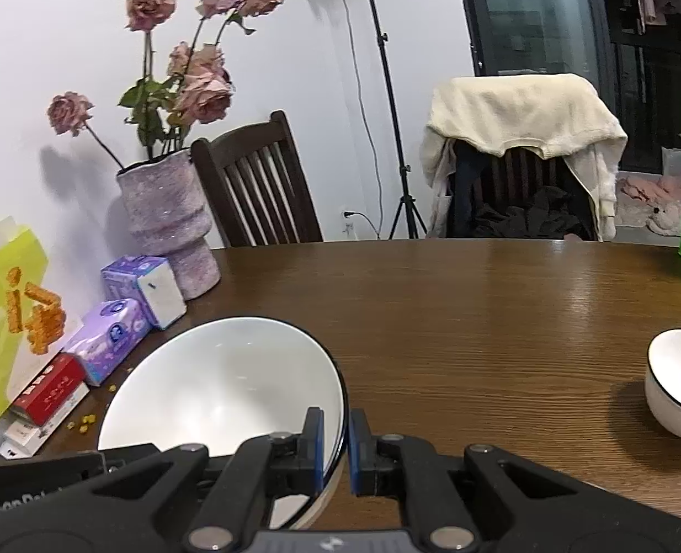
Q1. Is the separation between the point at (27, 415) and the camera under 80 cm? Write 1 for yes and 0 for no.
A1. 1

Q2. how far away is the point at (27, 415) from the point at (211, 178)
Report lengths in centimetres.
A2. Approximately 63.6 cm

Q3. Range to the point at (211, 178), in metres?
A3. Approximately 0.875 m

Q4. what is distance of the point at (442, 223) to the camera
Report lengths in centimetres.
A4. Approximately 137.4 cm

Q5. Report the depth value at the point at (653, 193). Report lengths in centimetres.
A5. Approximately 242.2 cm

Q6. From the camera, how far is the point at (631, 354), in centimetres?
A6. Approximately 36.3 cm

